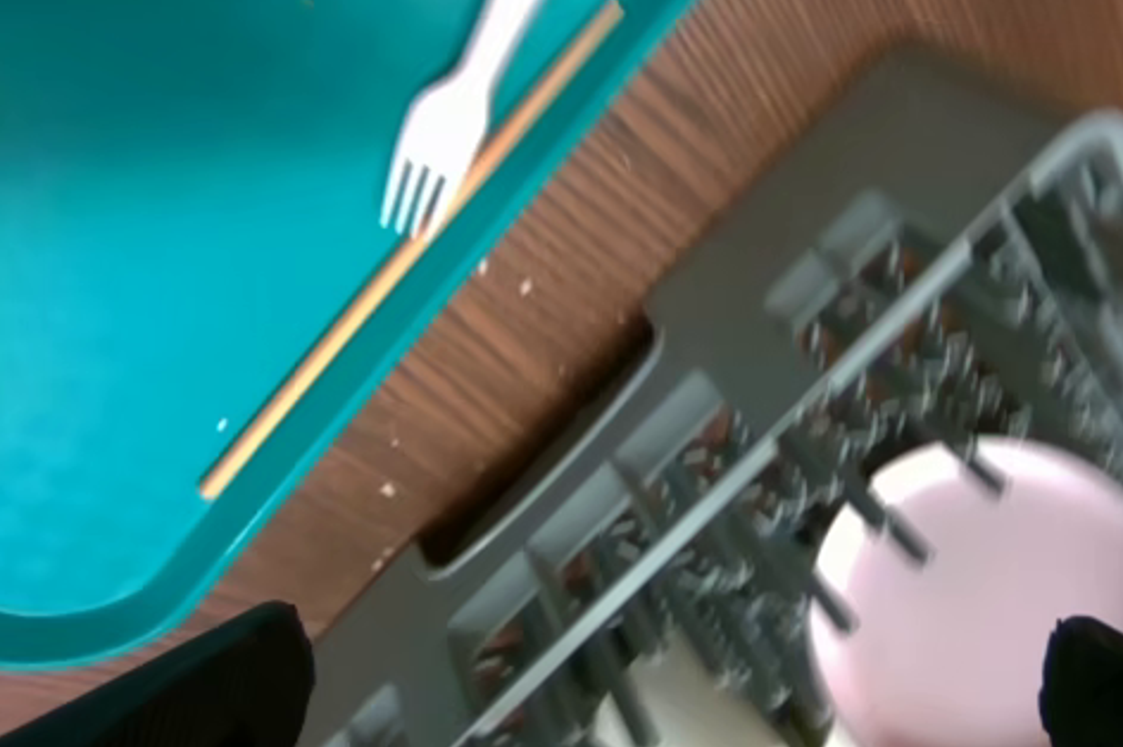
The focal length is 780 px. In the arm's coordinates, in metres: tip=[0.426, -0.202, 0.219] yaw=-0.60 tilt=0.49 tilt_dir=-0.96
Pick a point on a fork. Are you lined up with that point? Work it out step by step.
Fork: at (446, 122)
Spot straight below the gripper: (383, 123)
Offset right in the image: about 0.019 m
Offset up in the image: about 0.000 m
Image right, in the arm's axes = (cos(yaw), sin(yaw)) = (cos(-0.60), sin(-0.60)) = (0.825, -0.565)
Image up, in the arm's axes = (-sin(yaw), cos(yaw)) = (0.565, 0.825)
Move = offset right * image right + offset up * image up = 0.019 * (0.825, -0.565) + 0.000 * (0.565, 0.825) = (0.016, -0.011) m
New position = tip + move = (0.426, -0.202) + (0.016, -0.011) = (0.442, -0.213) m
Distance to move = sqrt(0.016^2 + (-0.011)^2) = 0.019 m
Lined up (within 0.02 m)? 0.019 < 0.02, so yes
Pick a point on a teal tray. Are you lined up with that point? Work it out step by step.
Teal tray: at (165, 86)
Spot straight below the gripper: (383, 123)
Offset right in the image: about -0.058 m
Offset up in the image: about 0.018 m
Image right, in the arm's axes = (cos(yaw), sin(yaw)) = (cos(-0.60), sin(-0.60)) = (0.825, -0.565)
Image up, in the arm's axes = (-sin(yaw), cos(yaw)) = (0.565, 0.825)
Move = offset right * image right + offset up * image up = -0.058 * (0.825, -0.565) + 0.018 * (0.565, 0.825) = (-0.038, 0.048) m
New position = tip + move = (0.426, -0.202) + (-0.038, 0.048) = (0.388, -0.154) m
Distance to move = sqrt((-0.038)^2 + 0.048^2) = 0.061 m
Lined up (within 0.02 m)? 0.061 >= 0.02, so no
